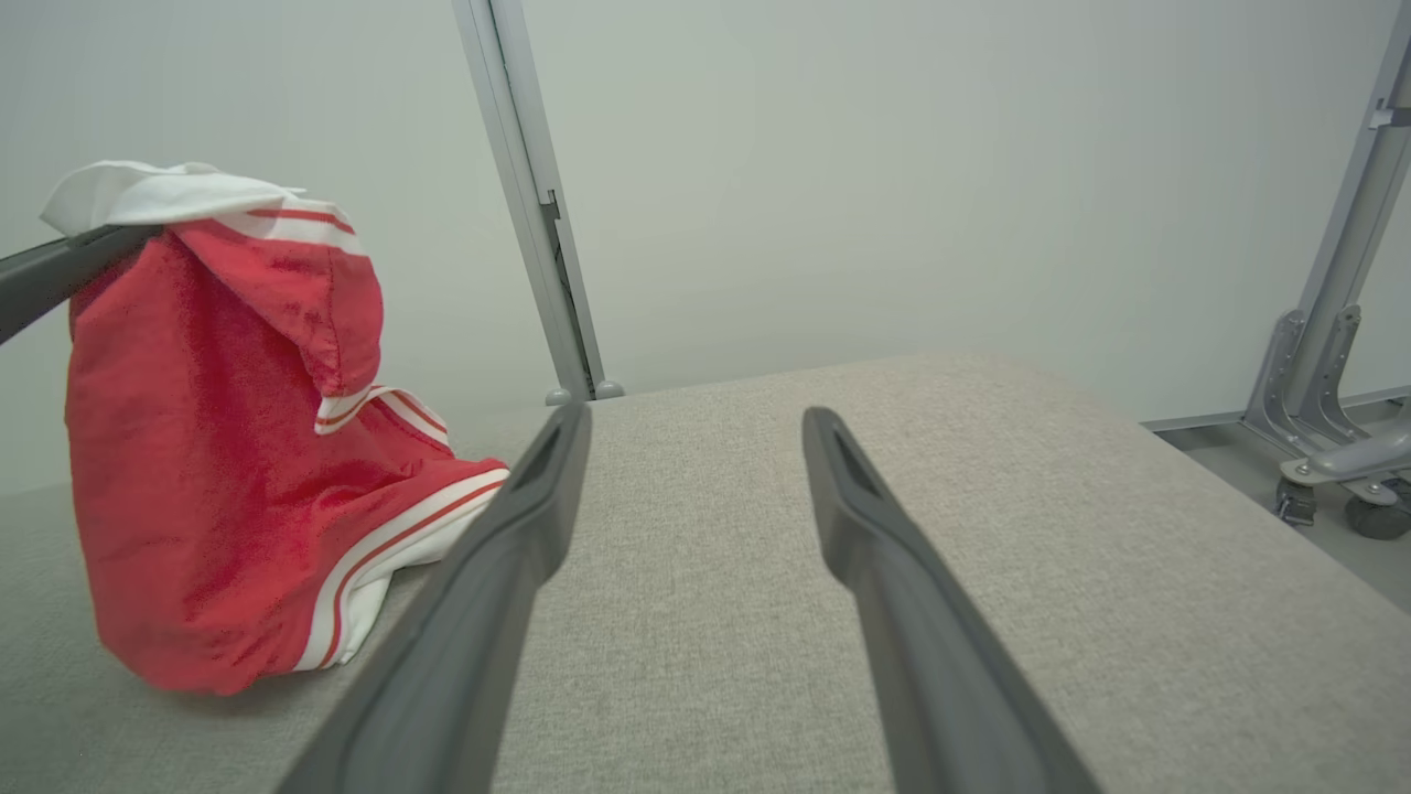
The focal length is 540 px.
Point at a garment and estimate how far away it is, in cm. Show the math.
Location: (271, 481)
Edge pixels: (258, 183), (309, 668)
Apparent size = sqrt((309 - 258)^2 + (668 - 183)^2) = 488 px
Actual size ≈ 19.9 cm
Distance from the camera = focal length * actual size / apparent size = 540 * 19.9 / 488 = 22.0 cm
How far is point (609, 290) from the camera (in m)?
0.680
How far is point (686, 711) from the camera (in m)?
0.198
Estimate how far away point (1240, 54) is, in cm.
56.5
